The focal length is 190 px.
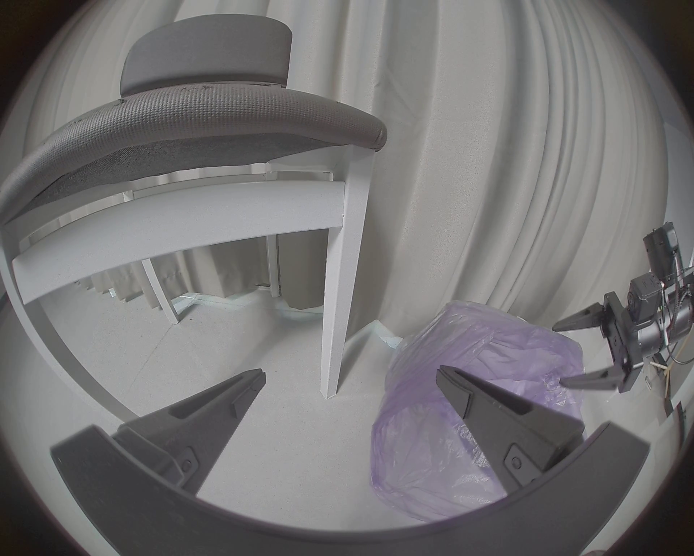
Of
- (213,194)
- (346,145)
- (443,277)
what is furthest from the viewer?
(443,277)

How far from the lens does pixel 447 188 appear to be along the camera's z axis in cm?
30.5

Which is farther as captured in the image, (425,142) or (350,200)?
(425,142)

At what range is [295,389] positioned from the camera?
0.35 meters

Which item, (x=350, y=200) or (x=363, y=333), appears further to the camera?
(x=363, y=333)

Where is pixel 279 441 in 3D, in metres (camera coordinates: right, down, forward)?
(-0.126, 0.305, 0.268)

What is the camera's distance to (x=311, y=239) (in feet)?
1.31

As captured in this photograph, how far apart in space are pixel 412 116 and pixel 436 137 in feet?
0.21

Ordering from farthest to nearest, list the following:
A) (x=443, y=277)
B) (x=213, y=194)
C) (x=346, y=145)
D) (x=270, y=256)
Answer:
1. (x=270, y=256)
2. (x=443, y=277)
3. (x=346, y=145)
4. (x=213, y=194)

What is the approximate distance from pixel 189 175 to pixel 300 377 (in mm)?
526

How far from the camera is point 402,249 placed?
40.8 centimetres

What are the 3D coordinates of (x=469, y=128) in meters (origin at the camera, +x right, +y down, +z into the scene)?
(0.217, -0.265, 0.236)

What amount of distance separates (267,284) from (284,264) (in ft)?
0.43

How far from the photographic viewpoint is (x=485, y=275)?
0.40m

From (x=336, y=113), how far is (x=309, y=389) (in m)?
0.43

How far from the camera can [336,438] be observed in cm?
28.0

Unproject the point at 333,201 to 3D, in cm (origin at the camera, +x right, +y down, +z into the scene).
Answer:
(-1.1, -6.4, 14.9)

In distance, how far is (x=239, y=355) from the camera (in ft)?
1.30

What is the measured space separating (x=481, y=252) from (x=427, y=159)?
0.23 metres

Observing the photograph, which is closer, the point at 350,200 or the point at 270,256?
the point at 350,200

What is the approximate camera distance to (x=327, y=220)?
154 mm

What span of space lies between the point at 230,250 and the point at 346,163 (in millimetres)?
440

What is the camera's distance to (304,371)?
38.3 cm
